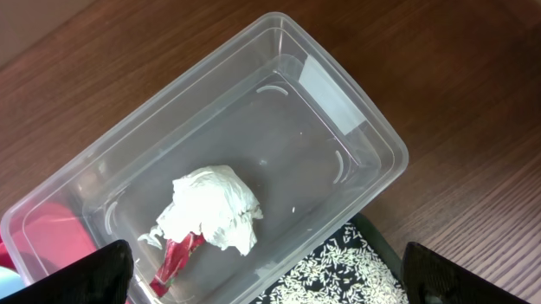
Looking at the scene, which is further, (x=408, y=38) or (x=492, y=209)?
(x=408, y=38)

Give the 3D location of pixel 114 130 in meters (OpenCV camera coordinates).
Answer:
(-0.139, -0.019, 0.247)

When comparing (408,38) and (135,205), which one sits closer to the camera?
(135,205)

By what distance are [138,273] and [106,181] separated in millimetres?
111

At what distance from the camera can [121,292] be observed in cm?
8.8

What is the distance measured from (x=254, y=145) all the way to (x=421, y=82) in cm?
22.4

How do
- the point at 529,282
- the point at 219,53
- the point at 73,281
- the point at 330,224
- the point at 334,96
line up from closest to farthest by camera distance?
the point at 73,281 < the point at 330,224 < the point at 219,53 < the point at 334,96 < the point at 529,282

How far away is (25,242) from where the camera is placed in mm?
236

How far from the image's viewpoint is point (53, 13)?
1.211ft

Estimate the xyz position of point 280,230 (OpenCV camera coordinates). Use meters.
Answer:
(0.012, 0.091, 0.324)

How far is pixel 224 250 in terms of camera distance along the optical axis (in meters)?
0.321

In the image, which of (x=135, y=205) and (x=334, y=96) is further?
(x=135, y=205)

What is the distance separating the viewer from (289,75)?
33.8 cm

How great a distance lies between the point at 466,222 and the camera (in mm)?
325

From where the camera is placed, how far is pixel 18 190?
1.120 feet

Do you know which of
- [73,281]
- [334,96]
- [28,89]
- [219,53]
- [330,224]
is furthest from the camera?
[28,89]

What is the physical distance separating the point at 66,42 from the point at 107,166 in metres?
0.215

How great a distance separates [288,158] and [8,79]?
15.16 inches

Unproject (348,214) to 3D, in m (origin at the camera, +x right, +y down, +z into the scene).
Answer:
(0.064, 0.051, 0.230)

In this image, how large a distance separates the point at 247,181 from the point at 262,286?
0.436 ft

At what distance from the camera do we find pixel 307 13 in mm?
372

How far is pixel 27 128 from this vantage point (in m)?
0.353

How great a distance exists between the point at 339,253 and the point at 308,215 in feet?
0.179
